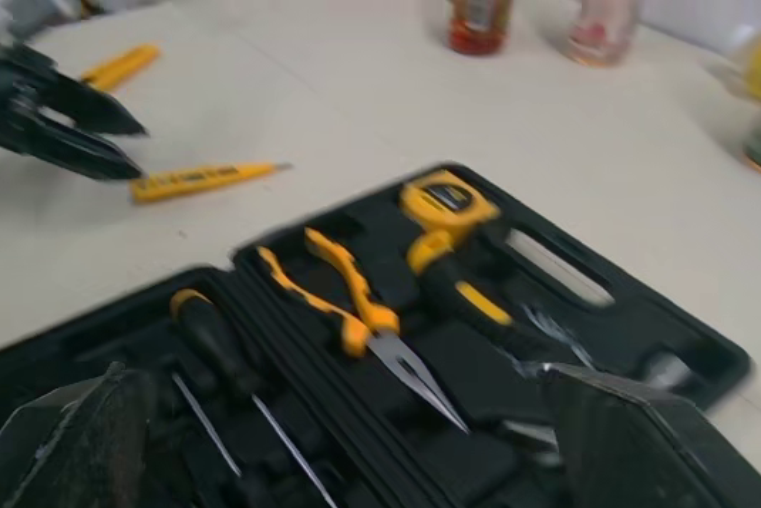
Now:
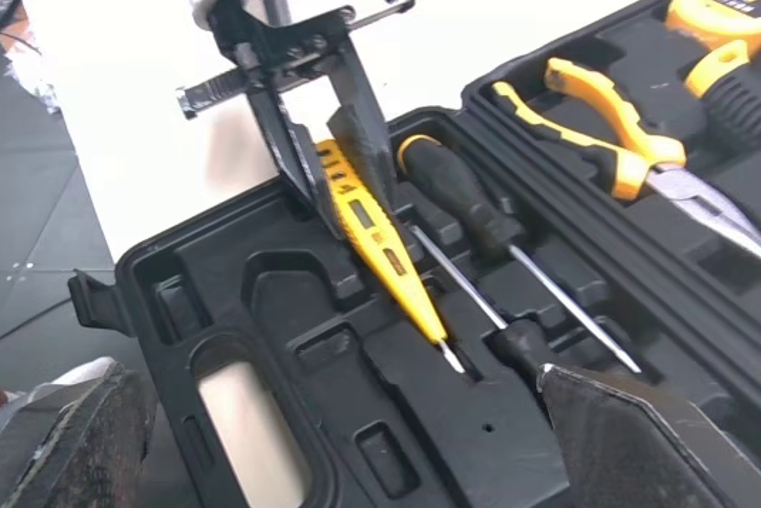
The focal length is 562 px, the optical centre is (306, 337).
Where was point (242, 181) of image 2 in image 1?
[34, 318]
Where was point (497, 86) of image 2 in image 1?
[260, 251]
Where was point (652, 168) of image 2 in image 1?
[371, 333]
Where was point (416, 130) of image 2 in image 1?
[188, 285]
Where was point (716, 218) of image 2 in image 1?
[413, 378]
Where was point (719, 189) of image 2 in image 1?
[418, 354]
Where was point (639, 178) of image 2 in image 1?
[360, 341]
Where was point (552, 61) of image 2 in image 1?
[308, 231]
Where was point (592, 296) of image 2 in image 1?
[312, 446]
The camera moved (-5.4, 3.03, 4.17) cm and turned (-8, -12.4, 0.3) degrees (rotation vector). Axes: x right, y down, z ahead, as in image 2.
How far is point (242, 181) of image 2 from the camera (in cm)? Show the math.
Match in image 1: (34, 318)
Lens distortion: small
With the camera's turn undone = (34, 318) rotated by (8, 12.4, -0.3) degrees = (169, 244)
Shift in x = 169 - 242 = -73 px
Pixels from centre = 169 - 306 = -137 px
Depth = (focal length * move right - pixels from centre * move ahead) / shift = (562 * (-5.4) - (-137) * 4.17) / (-73) = (-3034.8 - (-571.29)) / (-73) = -2463.51 / (-73) = 33.7 cm
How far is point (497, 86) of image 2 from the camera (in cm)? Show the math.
Match in image 1: (260, 251)
Lens distortion: small
With the camera's turn undone = (260, 251) rotated by (8, 12.4, -0.3) degrees = (382, 167)
Shift in x = 382 - 497 = -115 px
Pixels from centre = 382 - 306 = 76 px
Depth = (focal length * move right - pixels from centre * move ahead) / shift = (562 * (-5.4) - 76 * 4.17) / (-115) = (-3034.8 - 316.92) / (-115) = -3351.72 / (-115) = 29.1 cm
